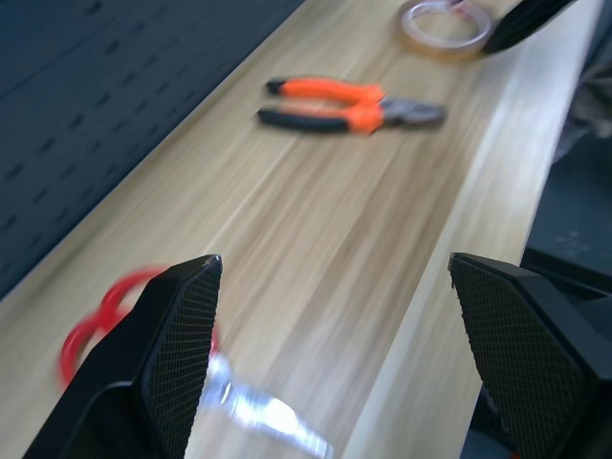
<question>distance camera the point at (x=599, y=344)</question>
<answer>The camera is 2.4 in from the point at (x=599, y=344).</answer>
<question>distance camera the point at (x=2, y=332)</question>
<answer>The camera is 9.5 in from the point at (x=2, y=332).</answer>
<question>distance camera the point at (x=233, y=32)</question>
<answer>The camera is 13.3 in from the point at (x=233, y=32).</answer>
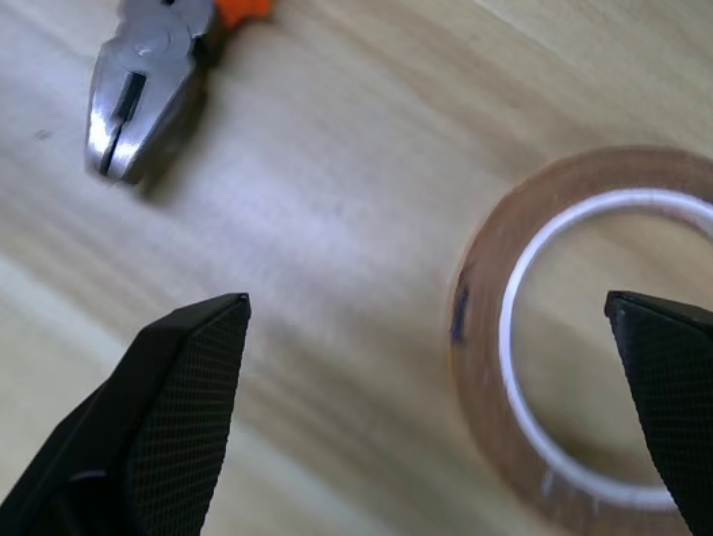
<question>distance camera the point at (x=564, y=136)</question>
<answer>The camera is 6.6 in from the point at (x=564, y=136).</answer>
<question>distance camera the point at (x=267, y=141)</question>
<answer>The camera is 6.4 in from the point at (x=267, y=141).</answer>
<question>distance camera the point at (x=383, y=463)</question>
<answer>The camera is 6.1 in from the point at (x=383, y=463).</answer>
